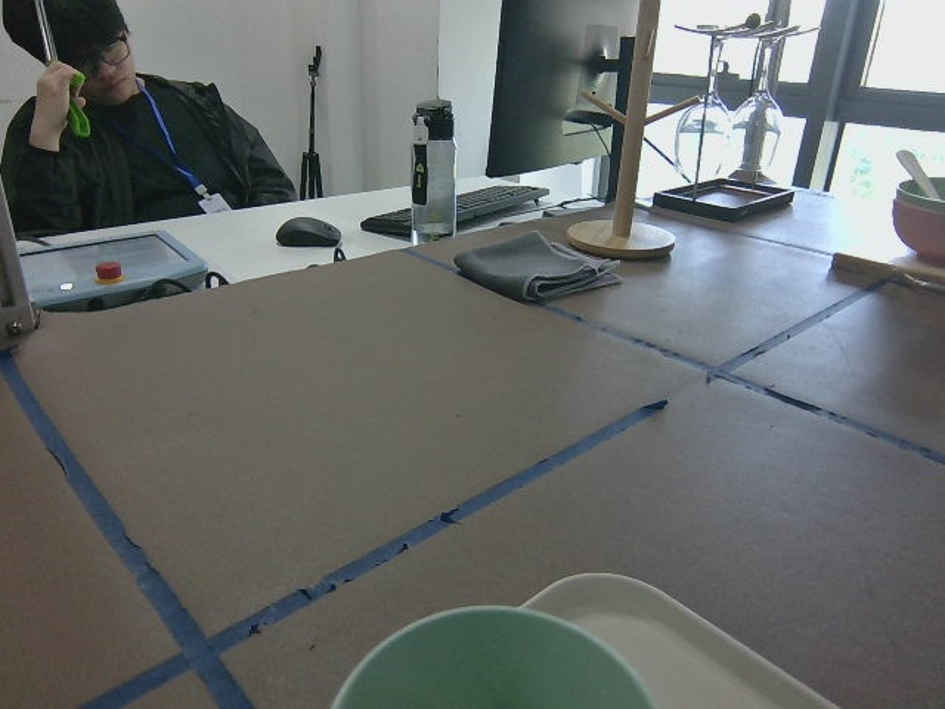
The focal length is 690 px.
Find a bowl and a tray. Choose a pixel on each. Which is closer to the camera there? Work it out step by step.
Bowl: pixel (480, 671), depth ≈ 20.1 cm
Tray: pixel (730, 200), depth ≈ 102.2 cm
Depths: 20.1 < 102.2
Closer: bowl
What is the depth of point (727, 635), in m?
0.28
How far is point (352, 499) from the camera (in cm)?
36.1
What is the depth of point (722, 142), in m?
1.04
